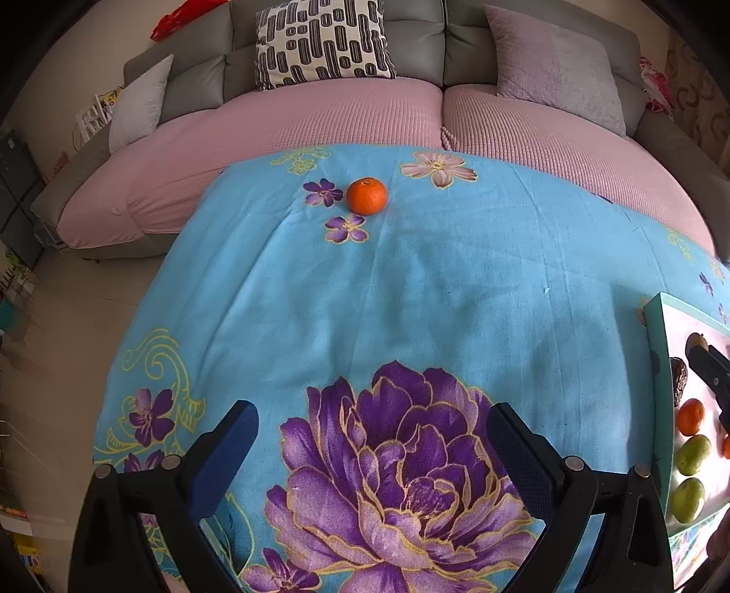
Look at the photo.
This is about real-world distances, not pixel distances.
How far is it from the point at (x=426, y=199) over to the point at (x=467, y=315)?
5.3 in
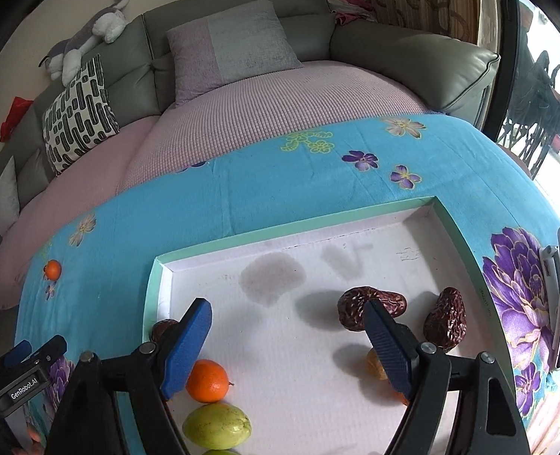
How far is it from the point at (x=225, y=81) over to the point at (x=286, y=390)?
29.4 in
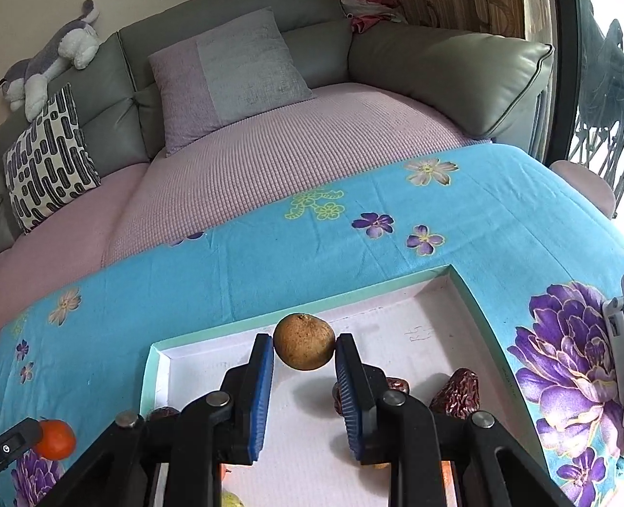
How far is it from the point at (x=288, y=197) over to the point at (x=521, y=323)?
13.4 in
